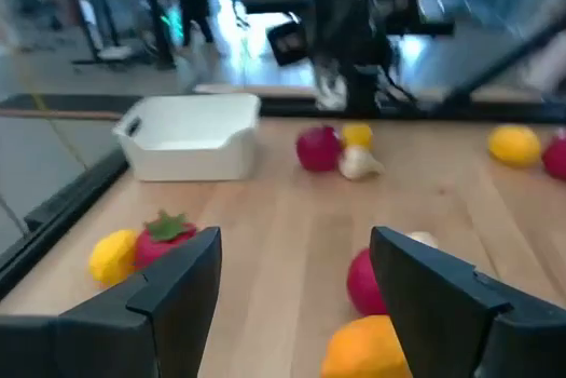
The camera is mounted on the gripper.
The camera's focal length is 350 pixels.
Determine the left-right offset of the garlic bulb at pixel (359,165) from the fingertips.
Right 11.4 cm.
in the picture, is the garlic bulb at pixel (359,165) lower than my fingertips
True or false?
False.
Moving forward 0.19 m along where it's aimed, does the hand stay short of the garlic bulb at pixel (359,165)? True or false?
True.
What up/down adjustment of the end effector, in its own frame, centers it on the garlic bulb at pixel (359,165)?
Down 8.1 cm.
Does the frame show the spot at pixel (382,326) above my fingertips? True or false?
False.
